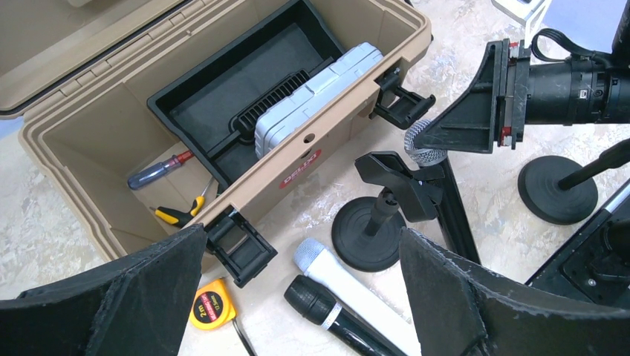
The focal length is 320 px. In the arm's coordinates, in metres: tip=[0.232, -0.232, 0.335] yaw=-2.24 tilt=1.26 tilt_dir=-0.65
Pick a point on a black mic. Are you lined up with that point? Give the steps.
Black mic: pixel (309, 297)
Going straight down, the gripper lands at: (322, 289)
Error right in the picture ~ -0.016 m
Error up in the picture ~ -0.010 m
Picture right, in the arm's axes = (cos(yaw), sin(yaw)) = (cos(-2.24), sin(-2.24)) = (-0.620, -0.784)
Picture up, in the arm's axes = (-sin(yaw), cos(yaw)) = (0.784, -0.620)
Move = error right * picture right + error up * picture up = -0.016 * (-0.620, -0.784) + (-0.010) * (0.784, -0.620) = (0.002, 0.019) m
New position = tip + move = (0.232, -0.232) + (0.002, 0.019) = (0.234, -0.213) m
Length of the move = sqrt(0.002**2 + 0.019**2) = 0.019 m
Lined up (within 0.02 m)? 0.019 < 0.02, so yes
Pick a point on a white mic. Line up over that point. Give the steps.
White mic: pixel (318, 263)
Going straight down, the gripper lands at: (322, 289)
Error right in the picture ~ -0.005 m
Error up in the picture ~ 0.030 m
Picture right, in the arm's axes = (cos(yaw), sin(yaw)) = (cos(-2.24), sin(-2.24)) = (-0.620, -0.784)
Picture up, in the arm's axes = (-sin(yaw), cos(yaw)) = (0.784, -0.620)
Move = error right * picture right + error up * picture up = -0.005 * (-0.620, -0.784) + 0.030 * (0.784, -0.620) = (0.027, -0.015) m
New position = tip + move = (0.232, -0.232) + (0.027, -0.015) = (0.259, -0.247) m
Length of the move = sqrt(0.027**2 + (-0.015)**2) = 0.031 m
Lined up before moving (within 0.02 m)? 0.031 >= 0.02, so no
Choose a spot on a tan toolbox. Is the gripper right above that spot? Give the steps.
Tan toolbox: pixel (95, 52)
Going straight down, the gripper lands at: (322, 289)
Error right in the picture ~ -0.253 m
Error up in the picture ~ 0.241 m
Picture right, in the arm's axes = (cos(yaw), sin(yaw)) = (cos(-2.24), sin(-2.24)) = (-0.620, -0.784)
Picture up, in the arm's axes = (-sin(yaw), cos(yaw)) = (0.784, -0.620)
Move = error right * picture right + error up * picture up = -0.253 * (-0.620, -0.784) + 0.241 * (0.784, -0.620) = (0.346, 0.049) m
New position = tip + move = (0.232, -0.232) + (0.346, 0.049) = (0.578, -0.183) m
Length of the move = sqrt(0.346**2 + 0.049**2) = 0.349 m
Lined up (within 0.02 m)? 0.349 >= 0.02, so no
